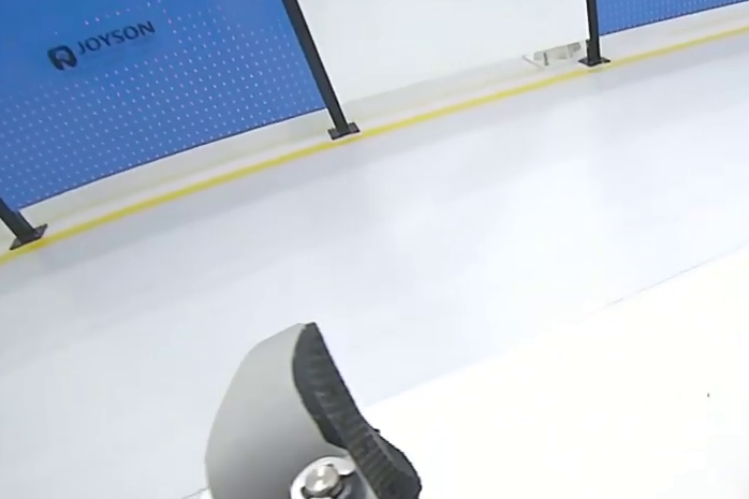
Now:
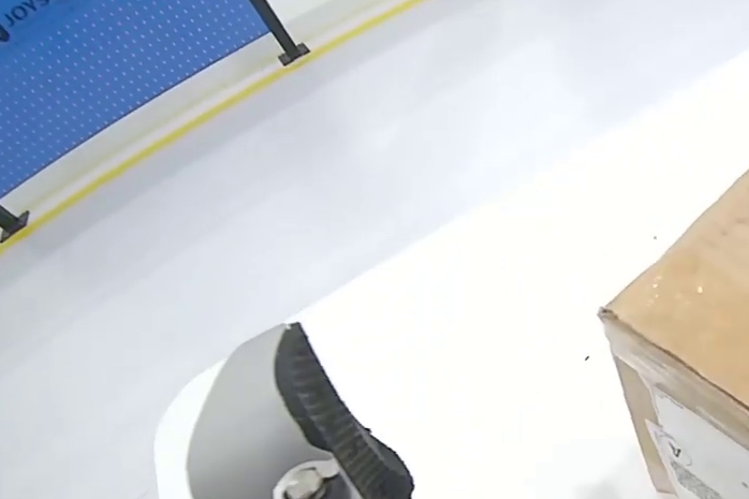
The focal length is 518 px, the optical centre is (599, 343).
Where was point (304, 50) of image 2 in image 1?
[354, 130]
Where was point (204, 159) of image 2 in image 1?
[236, 210]
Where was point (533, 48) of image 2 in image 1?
[568, 165]
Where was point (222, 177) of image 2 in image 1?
[250, 230]
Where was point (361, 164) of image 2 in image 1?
[388, 242]
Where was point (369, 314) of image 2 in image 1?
[426, 429]
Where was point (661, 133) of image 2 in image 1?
[714, 297]
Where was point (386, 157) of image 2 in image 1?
[414, 240]
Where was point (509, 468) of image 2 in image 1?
out of view
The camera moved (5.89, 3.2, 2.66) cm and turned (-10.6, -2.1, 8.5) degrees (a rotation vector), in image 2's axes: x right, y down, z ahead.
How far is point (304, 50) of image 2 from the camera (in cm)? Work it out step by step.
In image 1: (354, 130)
Lens distortion: too large to triangulate
Depth by eye ≈ 224.2 cm
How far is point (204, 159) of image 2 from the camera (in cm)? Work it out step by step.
In image 1: (236, 210)
Lens distortion: too large to triangulate
Depth by eye ≈ 192.7 cm
